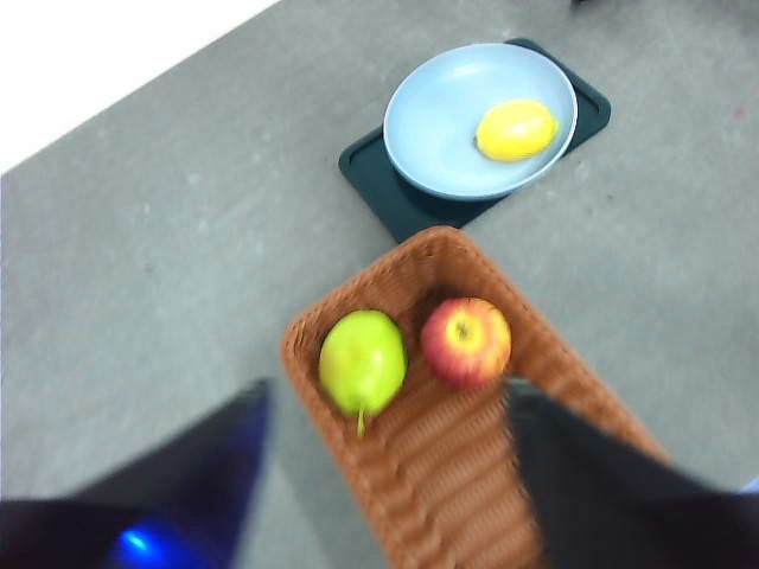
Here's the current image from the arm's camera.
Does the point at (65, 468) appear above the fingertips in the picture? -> no
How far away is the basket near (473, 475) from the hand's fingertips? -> 34.7cm
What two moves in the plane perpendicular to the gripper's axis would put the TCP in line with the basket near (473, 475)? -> right: 7.1cm, down: 23.2cm
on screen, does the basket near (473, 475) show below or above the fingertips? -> below
